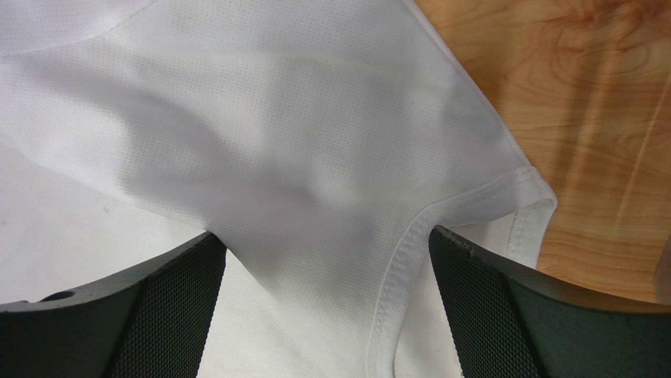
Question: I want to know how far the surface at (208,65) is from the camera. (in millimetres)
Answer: approx. 136 mm

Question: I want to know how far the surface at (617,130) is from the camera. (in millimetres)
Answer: approx. 127 mm

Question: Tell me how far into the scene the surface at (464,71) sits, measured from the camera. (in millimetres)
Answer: approx. 126 mm

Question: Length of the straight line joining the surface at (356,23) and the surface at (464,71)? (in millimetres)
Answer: approx. 44 mm

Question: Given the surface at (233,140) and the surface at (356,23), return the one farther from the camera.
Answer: the surface at (233,140)

